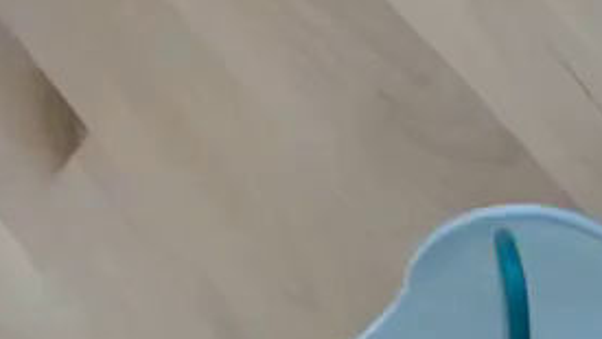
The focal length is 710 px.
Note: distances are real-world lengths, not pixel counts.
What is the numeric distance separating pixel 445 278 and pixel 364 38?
0.065m

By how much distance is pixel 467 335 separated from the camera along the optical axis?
0.566 feet

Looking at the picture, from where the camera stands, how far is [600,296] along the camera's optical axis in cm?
15.7

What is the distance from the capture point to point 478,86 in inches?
6.75

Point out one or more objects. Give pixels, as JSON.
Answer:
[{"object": "teal-handled fork", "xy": [517, 322]}]

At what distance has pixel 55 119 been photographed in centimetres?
23.6

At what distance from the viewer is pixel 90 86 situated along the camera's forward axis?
9.03 inches

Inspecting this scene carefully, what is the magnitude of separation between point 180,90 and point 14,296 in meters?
0.089

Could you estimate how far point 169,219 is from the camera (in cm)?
21.4

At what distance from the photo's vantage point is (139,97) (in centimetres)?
22.1

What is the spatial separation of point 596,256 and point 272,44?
102mm

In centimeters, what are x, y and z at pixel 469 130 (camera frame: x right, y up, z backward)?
(4.1, 1.0, -17.2)

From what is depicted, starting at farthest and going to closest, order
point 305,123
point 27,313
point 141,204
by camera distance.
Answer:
1. point 27,313
2. point 141,204
3. point 305,123

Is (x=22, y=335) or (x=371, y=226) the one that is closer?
(x=371, y=226)

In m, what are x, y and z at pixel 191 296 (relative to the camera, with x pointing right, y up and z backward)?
(-0.030, -0.037, -0.209)

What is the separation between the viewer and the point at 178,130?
21.3 cm

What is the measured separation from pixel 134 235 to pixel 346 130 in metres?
0.074
